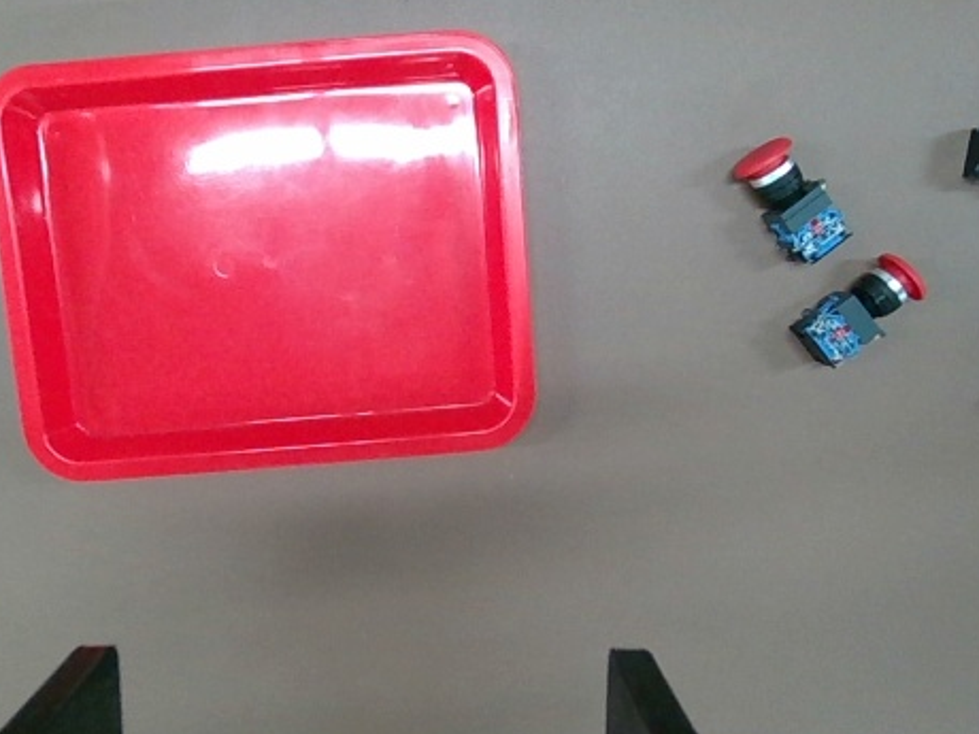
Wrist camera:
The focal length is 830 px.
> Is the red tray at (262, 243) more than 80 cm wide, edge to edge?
No
